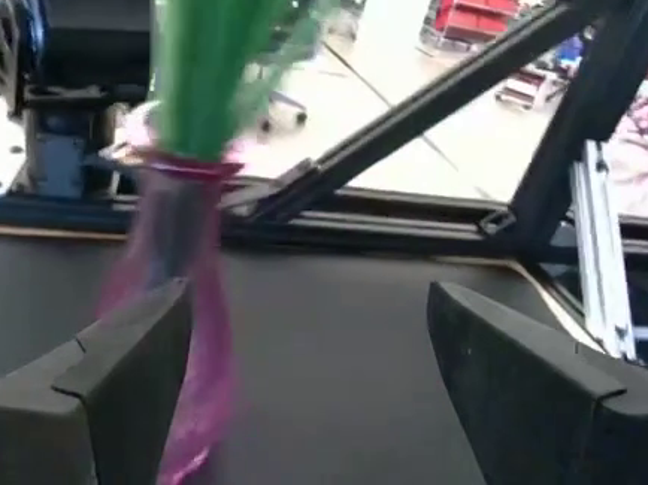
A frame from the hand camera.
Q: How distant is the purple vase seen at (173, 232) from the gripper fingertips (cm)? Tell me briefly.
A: 5.0 centimetres from the fingertips.
